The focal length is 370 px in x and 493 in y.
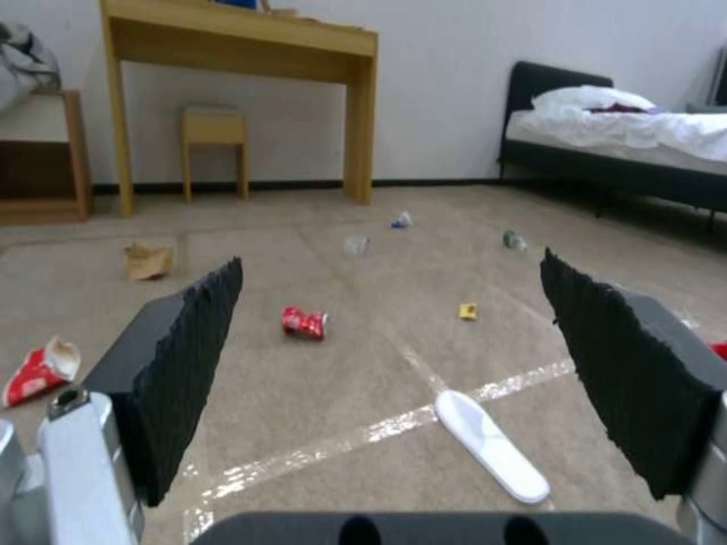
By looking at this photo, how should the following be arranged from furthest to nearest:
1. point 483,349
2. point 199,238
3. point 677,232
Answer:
point 677,232 > point 199,238 > point 483,349

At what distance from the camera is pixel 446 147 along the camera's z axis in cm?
314.4

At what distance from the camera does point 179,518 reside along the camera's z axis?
58.9 cm

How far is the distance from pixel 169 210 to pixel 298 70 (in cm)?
104.8

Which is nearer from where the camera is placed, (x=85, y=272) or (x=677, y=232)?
(x=85, y=272)

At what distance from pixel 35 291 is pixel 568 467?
1.532m

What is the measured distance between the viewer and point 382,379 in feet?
3.038

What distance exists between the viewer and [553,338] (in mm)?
1160

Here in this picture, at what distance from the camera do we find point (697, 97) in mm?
4707

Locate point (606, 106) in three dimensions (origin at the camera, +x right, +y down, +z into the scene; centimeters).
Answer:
(197.5, -101.3, 300.0)

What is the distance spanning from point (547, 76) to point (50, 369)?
12.627 feet

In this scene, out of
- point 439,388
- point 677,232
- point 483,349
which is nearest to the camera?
point 439,388

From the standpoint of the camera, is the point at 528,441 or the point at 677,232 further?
the point at 677,232

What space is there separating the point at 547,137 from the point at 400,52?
1.341m

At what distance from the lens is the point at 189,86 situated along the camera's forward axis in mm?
2224

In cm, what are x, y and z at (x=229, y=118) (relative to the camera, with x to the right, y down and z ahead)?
(-77.9, -66.2, 211.9)

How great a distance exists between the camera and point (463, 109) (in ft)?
10.329

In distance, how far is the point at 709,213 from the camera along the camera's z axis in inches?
111.04

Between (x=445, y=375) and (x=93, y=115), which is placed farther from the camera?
(x=93, y=115)

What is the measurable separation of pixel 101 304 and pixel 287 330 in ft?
1.921

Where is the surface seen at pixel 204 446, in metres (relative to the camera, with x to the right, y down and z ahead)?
(-0.312, 0.256, 0.713)

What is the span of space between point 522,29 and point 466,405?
3.246 m

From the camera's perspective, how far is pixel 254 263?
4.841 feet
